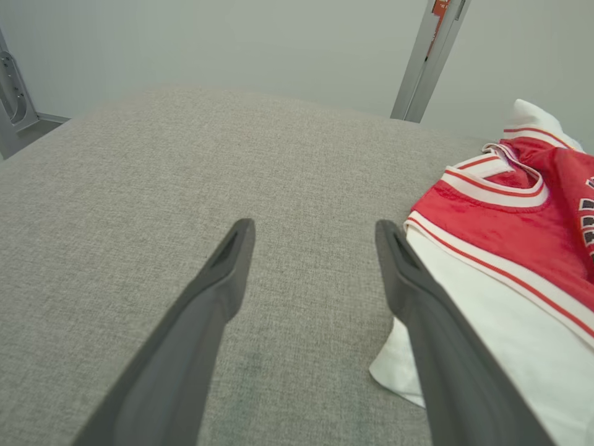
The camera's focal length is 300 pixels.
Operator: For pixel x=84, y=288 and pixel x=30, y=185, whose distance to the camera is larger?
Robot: pixel x=30, y=185
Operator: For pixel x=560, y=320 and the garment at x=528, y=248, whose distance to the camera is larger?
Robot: the garment at x=528, y=248
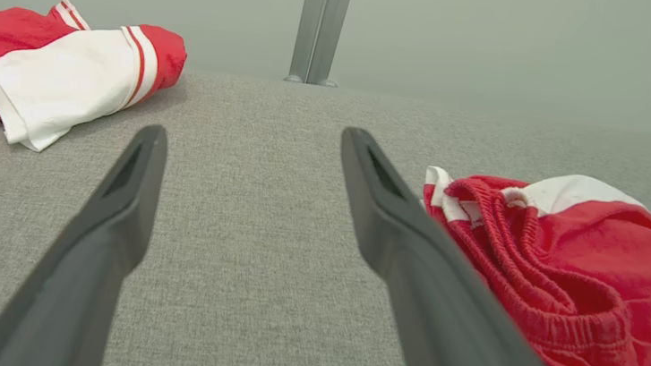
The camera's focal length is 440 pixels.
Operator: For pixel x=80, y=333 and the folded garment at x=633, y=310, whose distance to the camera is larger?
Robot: the folded garment at x=633, y=310
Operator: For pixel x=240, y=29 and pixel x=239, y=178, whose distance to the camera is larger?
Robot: pixel x=240, y=29
